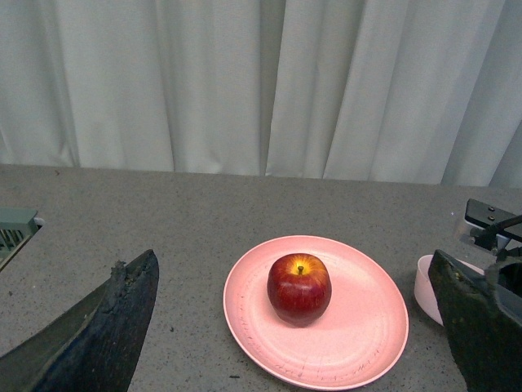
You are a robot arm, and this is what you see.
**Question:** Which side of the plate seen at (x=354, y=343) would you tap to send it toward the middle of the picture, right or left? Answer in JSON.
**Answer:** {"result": "right"}

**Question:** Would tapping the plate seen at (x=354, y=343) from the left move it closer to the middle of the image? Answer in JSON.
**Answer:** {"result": "no"}

